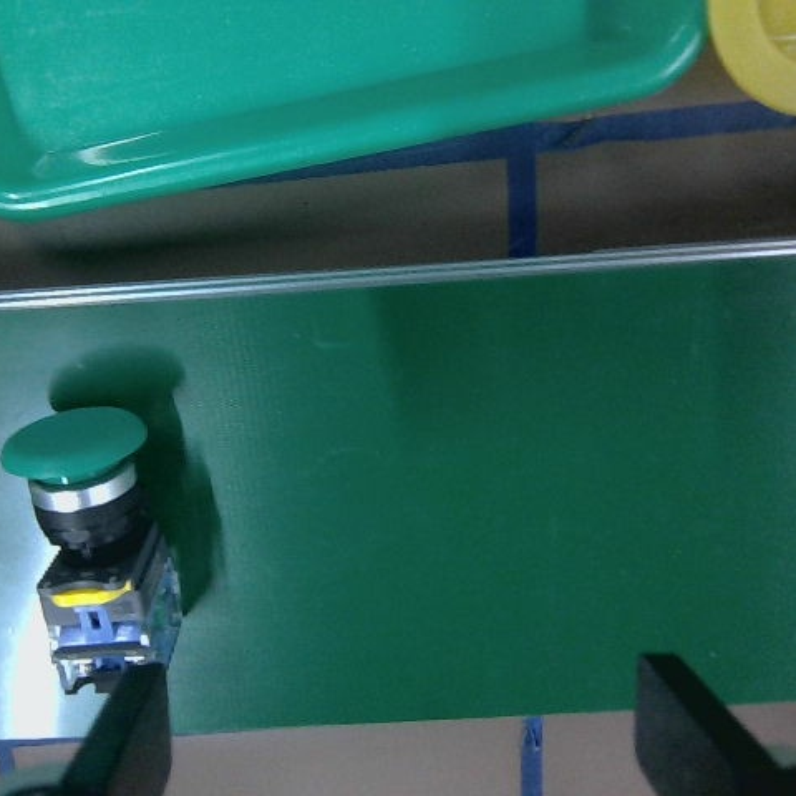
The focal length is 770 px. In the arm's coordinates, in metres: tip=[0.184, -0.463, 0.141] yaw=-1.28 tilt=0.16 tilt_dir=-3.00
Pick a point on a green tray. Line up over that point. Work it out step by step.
Green tray: at (58, 106)
Going straight down, the gripper lands at: (384, 519)
Error right in the picture ≈ -0.108 m
Error up in the picture ≈ 0.127 m
Picture right, in the arm's axes = (cos(yaw), sin(yaw)) = (cos(-1.28), sin(-1.28)) = (0.287, -0.958)
Picture up, in the arm's axes = (-sin(yaw), cos(yaw)) = (0.958, 0.287)
Move = error right · picture right + error up · picture up = -0.108 · (0.287, -0.958) + 0.127 · (0.958, 0.287) = (0.091, 0.140) m
New position = tip + move = (0.184, -0.463) + (0.091, 0.140) = (0.275, -0.323) m
Length of the move = √(0.091² + 0.140²) = 0.167 m
Lined up before moving (within 0.02 m)? 0.167 ≥ 0.02, so no
